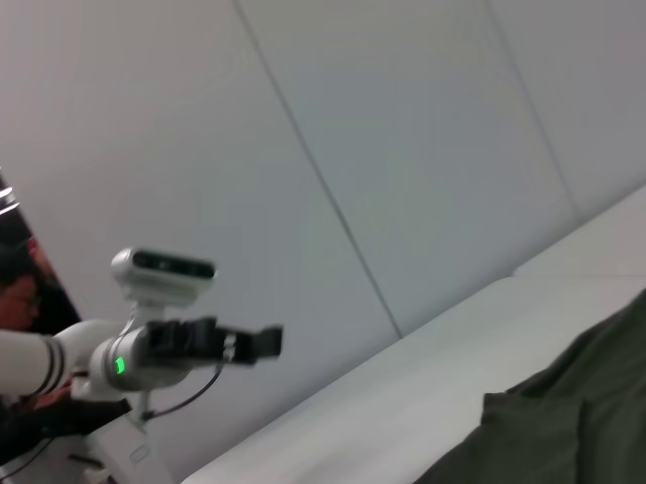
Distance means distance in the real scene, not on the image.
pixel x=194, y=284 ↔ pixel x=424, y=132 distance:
51.8 cm
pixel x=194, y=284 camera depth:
62.5 cm
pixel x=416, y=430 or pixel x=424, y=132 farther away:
pixel x=424, y=132
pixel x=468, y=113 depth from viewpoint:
101.2 cm
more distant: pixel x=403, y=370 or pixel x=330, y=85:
pixel x=330, y=85
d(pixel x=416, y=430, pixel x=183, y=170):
49.9 cm
